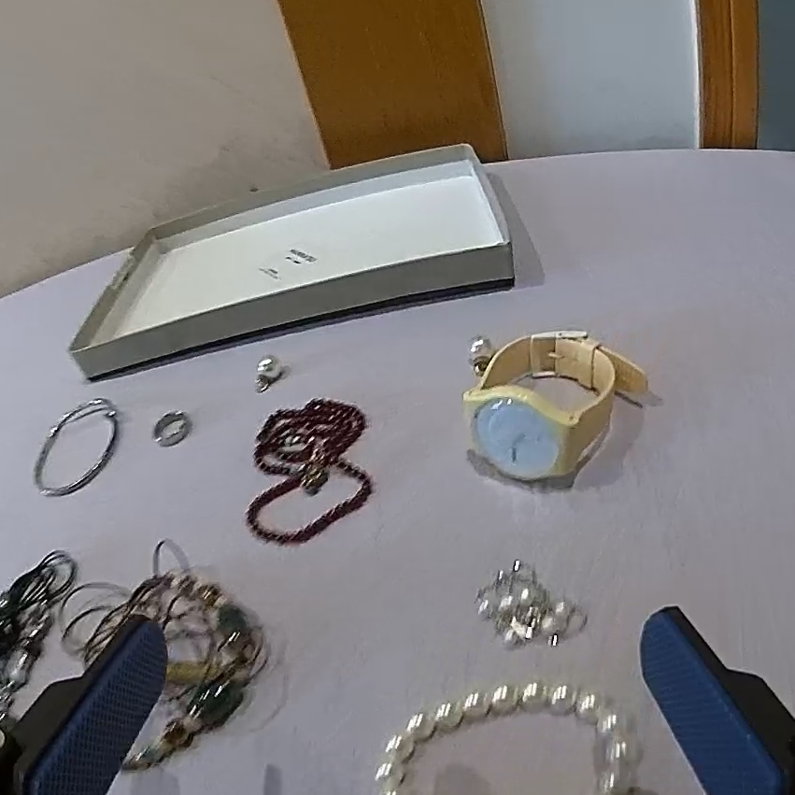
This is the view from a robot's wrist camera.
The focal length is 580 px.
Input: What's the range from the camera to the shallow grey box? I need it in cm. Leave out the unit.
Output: 39.7
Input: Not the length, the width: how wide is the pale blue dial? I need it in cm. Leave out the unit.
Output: 3.6
